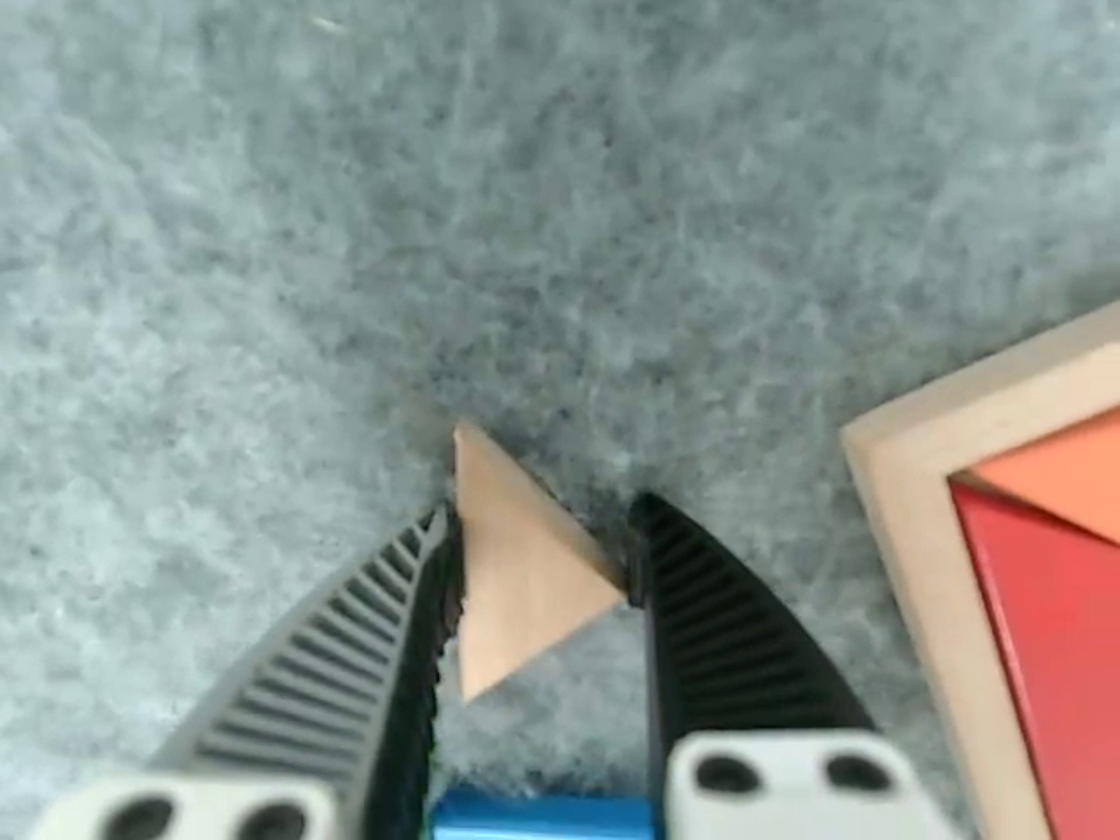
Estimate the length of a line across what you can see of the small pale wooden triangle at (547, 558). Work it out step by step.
Actual size ≈ 2.0 cm
Edges: (465, 560), (606, 558)
Size in pixels = √((606 − 465)² + (560 − 558)²) = 141 px
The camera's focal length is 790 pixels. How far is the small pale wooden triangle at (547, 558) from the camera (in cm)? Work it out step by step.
Depth = focal length × actual size / size in pixels = 790 × 2.0 / 141 = 11.2 cm
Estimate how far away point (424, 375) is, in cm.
10.6
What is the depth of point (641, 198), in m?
0.096
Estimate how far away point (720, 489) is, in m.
0.114
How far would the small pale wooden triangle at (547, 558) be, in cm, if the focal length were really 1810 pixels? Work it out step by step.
Depth = focal length × actual size / size in pixels = 1810 × 2.0 / 141 = 25.7 cm
